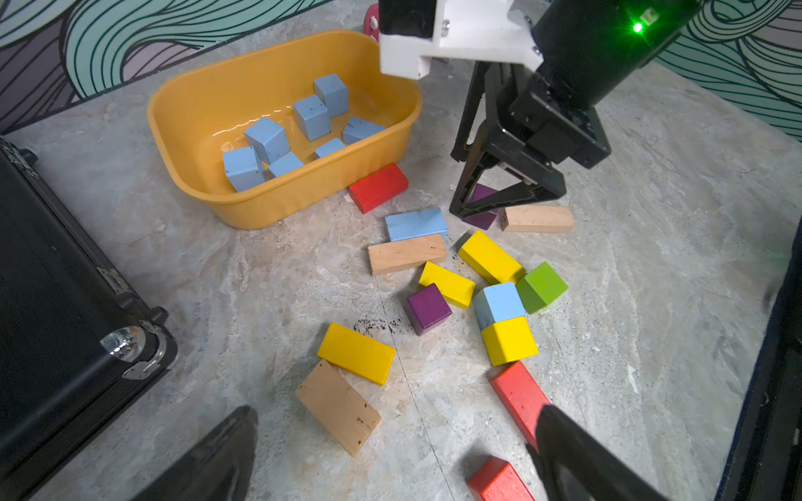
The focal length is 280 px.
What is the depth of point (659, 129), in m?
0.406
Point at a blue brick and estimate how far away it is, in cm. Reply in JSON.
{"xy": [421, 223], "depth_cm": 28.9}
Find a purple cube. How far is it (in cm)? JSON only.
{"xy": [427, 310], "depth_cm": 23.6}
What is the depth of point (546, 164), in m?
0.169
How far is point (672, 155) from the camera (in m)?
0.386
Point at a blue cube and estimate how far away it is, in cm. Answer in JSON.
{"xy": [310, 108], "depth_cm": 31.8}
